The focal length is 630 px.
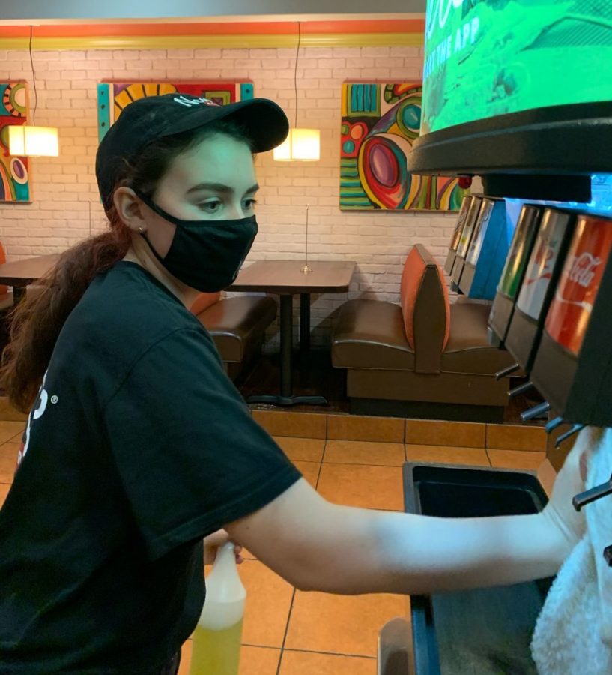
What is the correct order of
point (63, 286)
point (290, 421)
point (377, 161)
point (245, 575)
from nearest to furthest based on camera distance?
point (63, 286) → point (245, 575) → point (290, 421) → point (377, 161)

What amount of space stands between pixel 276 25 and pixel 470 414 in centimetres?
325

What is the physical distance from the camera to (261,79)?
5.09 m

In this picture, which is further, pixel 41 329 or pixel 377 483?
pixel 377 483

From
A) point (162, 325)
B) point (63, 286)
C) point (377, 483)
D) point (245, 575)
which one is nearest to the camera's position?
point (162, 325)

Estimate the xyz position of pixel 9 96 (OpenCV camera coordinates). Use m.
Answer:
(-2.52, -2.05, 5.32)

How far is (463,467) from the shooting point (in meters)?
1.38

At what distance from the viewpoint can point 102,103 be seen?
17.1 ft

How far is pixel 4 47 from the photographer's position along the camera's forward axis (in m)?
5.28

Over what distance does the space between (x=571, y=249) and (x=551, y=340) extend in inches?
3.2

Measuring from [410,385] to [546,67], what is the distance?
3.36m

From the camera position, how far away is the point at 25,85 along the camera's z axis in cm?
529

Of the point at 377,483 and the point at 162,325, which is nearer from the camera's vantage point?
the point at 162,325

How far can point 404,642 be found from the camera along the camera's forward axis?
4.14ft

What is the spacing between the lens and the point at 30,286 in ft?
4.98

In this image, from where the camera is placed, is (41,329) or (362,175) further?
(362,175)

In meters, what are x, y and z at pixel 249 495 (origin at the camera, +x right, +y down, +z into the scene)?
(-0.06, 0.18, 0.70)

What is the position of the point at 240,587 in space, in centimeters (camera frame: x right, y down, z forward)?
(-12, 47, 119)

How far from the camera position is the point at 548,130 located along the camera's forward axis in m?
0.53

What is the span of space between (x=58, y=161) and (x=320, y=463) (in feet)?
11.9

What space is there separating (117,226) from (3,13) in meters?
4.23

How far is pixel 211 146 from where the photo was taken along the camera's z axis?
895 mm

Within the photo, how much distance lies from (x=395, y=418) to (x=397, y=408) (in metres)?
0.08
